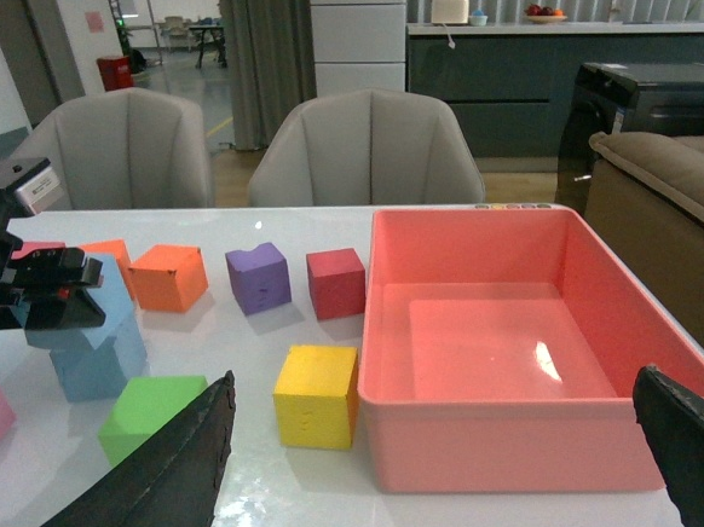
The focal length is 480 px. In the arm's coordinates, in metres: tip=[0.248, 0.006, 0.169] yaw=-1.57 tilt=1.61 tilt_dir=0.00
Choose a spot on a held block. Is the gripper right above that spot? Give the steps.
Held block: at (113, 294)
Spot straight below the gripper: below the image
Offset right in the image ≈ -0.246 m
Offset up in the image ≈ 0.291 m
Image right, in the arm's axes = (cos(yaw), sin(yaw)) = (cos(-1.57), sin(-1.57)) = (0.001, -1.000)
Image up, in the arm's axes = (-sin(yaw), cos(yaw)) = (1.000, 0.001)
Move = offset right * image right + offset up * image up = -0.246 * (0.001, -1.000) + 0.291 * (1.000, 0.001) = (0.291, 0.246) m
Goal = tip + move = (0.248, 0.006) + (0.291, 0.246) = (0.539, 0.252) m
Length of the move = sqrt(0.291^2 + 0.246^2) = 0.381 m
Lined up (within 0.02 m)? 0.381 >= 0.02, so no
